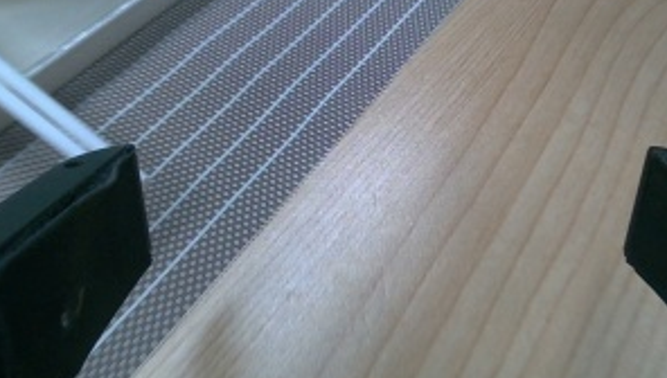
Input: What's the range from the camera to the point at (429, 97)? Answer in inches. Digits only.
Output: 7
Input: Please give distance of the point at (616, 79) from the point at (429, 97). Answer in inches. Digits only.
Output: 3
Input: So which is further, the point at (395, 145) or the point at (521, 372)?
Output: point at (395, 145)
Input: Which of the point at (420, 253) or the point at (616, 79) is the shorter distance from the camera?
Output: point at (420, 253)
